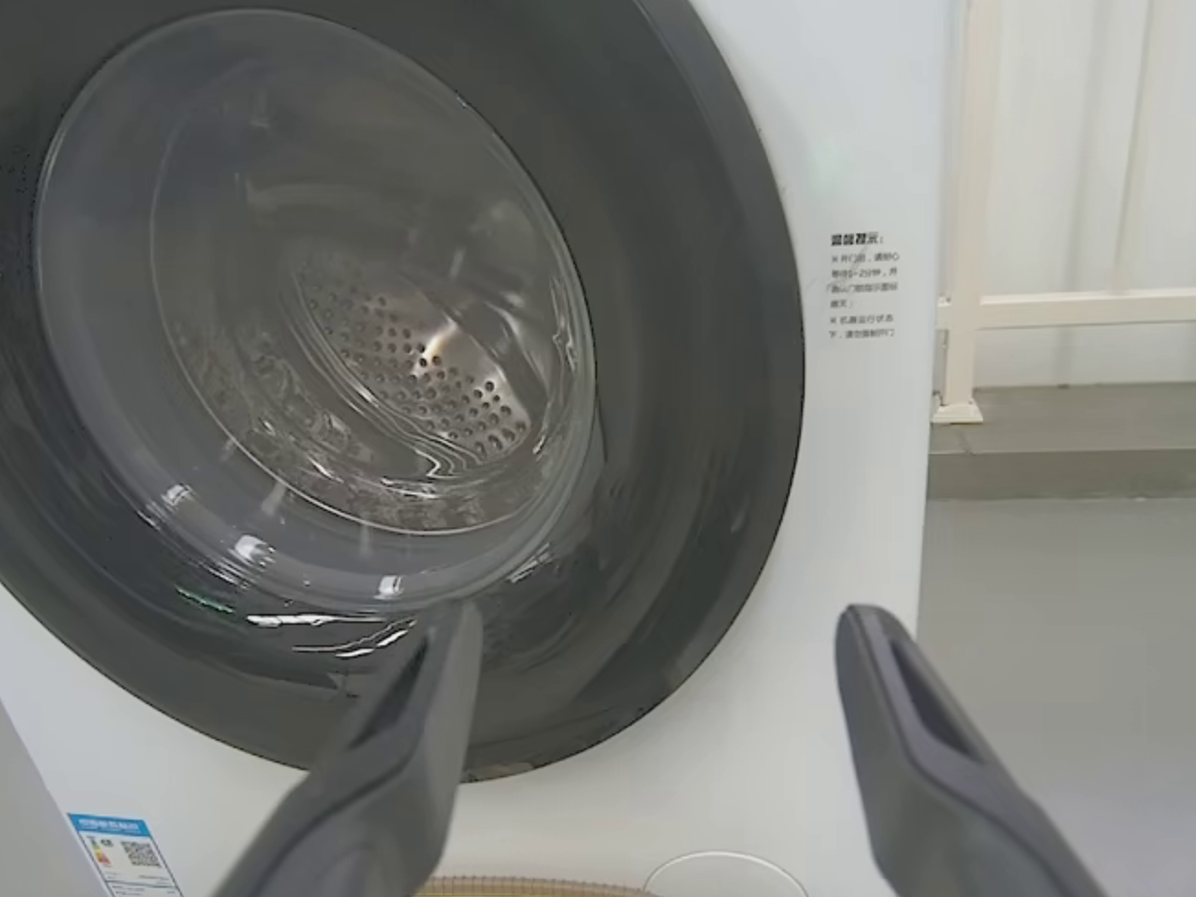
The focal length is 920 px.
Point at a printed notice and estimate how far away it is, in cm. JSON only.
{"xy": [862, 263], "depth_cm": 38.1}
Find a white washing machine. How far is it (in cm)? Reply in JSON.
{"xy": [340, 157], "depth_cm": 42.1}
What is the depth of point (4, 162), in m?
0.410
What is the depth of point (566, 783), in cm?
53.6
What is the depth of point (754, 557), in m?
0.397
